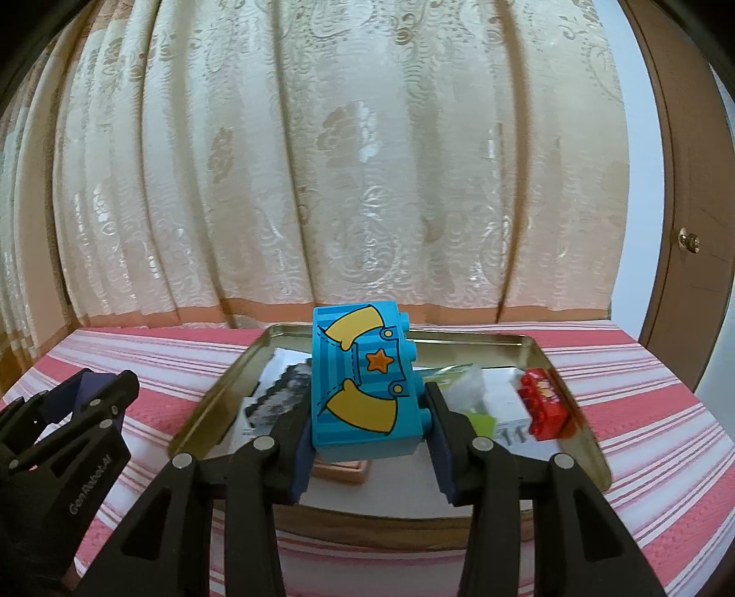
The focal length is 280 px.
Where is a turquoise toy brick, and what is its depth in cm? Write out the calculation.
Position in the image: (360, 381)
Edges: (311, 386), (421, 376)
Span in the image = sqrt((421 - 311)^2 + (386 - 376)^2) = 110 px
Real span ≈ 4.2 cm
Distance from the camera = focal length * real span / span in the image = 280 * 4.2 / 110 = 10.7 cm
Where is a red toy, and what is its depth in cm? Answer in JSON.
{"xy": [545, 404], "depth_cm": 18.7}
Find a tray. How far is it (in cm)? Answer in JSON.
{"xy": [464, 335], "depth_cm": 28.2}
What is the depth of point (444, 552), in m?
0.124
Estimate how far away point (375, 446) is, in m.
0.090
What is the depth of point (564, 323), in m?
0.398
